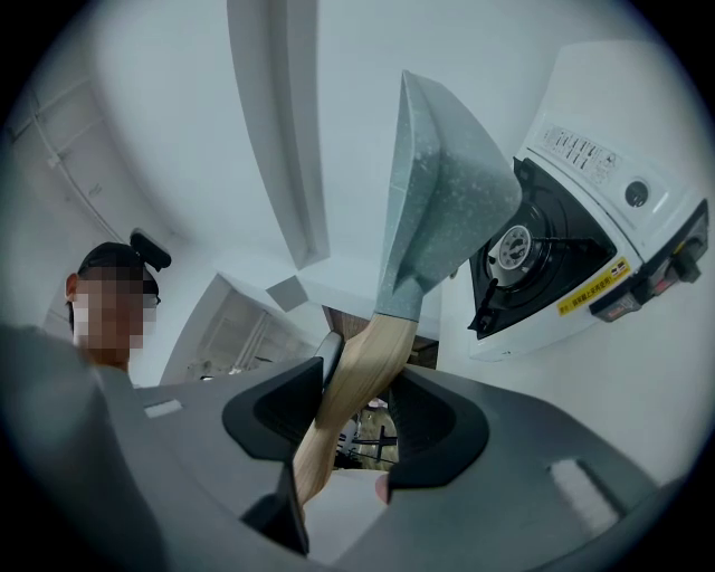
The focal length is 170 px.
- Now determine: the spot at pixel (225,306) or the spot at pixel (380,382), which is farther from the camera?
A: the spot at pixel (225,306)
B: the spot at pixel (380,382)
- A
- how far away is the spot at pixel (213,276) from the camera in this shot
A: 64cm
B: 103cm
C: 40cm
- B
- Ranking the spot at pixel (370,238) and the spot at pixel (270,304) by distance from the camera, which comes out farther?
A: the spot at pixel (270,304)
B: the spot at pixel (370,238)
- A
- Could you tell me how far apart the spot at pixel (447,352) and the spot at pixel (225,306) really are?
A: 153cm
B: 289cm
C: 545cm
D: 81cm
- B
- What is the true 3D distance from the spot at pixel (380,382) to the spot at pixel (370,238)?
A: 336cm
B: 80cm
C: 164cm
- B
